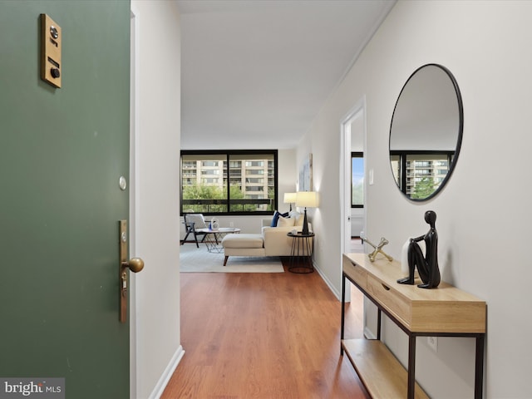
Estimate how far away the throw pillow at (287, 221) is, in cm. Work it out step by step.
Opposite edges: (277, 222), (294, 222)
Real size ≈ 32.8 cm
Size in pixels = 294 - 277 = 17 px
Focal length ≈ 320 px
Depth = focal length · real size / size in pixels = 320 · 32.8 / 17 = 617.4 cm
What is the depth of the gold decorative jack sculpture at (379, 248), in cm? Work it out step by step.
Opposite edges: (361, 238), (392, 261)
Real size ≈ 25.7 cm
Size in pixels = √((392 - 361)² + (261 - 238)²) = 39 px
Depth = focal length · real size / size in pixels = 320 · 25.7 / 39 = 210.9 cm
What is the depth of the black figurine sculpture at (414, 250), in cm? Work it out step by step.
Opposite edges: (434, 211), (412, 284)
Real size ≈ 36.1 cm
Size in pixels = √((434 - 412)² + (284 - 211)²) = 76 px
Depth = focal length · real size / size in pixels = 320 · 36.1 / 76 = 152.0 cm
